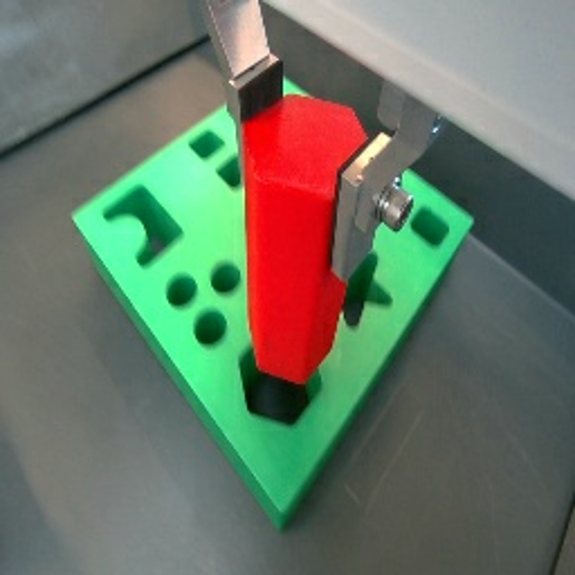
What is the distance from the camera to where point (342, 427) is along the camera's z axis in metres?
0.217

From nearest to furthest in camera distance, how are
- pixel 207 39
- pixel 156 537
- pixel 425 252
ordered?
pixel 156 537, pixel 425 252, pixel 207 39

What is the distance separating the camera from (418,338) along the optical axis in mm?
291

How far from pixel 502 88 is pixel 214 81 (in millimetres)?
437

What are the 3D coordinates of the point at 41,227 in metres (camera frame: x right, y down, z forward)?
(-0.227, -0.042, 0.329)

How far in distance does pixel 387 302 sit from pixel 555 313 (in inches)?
6.90

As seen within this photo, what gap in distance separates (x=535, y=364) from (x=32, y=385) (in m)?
0.396

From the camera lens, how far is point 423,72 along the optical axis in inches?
2.82

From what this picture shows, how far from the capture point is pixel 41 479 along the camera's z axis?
0.232 metres

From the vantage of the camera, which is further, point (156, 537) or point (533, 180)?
point (533, 180)

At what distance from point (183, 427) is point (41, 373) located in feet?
0.381

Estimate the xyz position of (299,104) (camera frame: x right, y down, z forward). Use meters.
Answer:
(0.008, -0.057, 0.145)

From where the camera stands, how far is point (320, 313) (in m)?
0.154

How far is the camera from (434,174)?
0.345 m

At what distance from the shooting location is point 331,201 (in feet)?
0.387

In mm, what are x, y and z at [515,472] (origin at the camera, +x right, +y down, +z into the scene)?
(166, 99, 246)

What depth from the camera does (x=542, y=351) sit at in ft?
0.951

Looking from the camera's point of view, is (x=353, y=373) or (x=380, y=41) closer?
(x=380, y=41)

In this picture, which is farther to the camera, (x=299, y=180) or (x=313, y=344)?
(x=313, y=344)

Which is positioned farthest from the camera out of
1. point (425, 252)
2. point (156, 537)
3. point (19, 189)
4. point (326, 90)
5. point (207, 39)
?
point (207, 39)

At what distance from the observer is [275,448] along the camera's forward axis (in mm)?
199

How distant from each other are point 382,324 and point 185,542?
16.6 cm

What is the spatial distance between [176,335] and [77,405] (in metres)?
0.095
